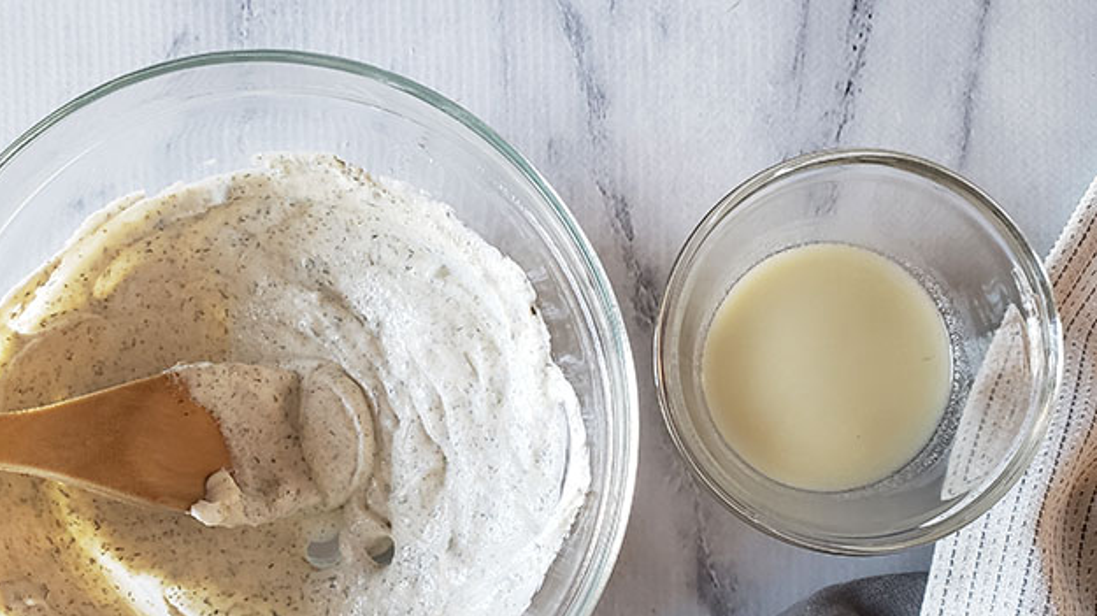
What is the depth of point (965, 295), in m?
0.61
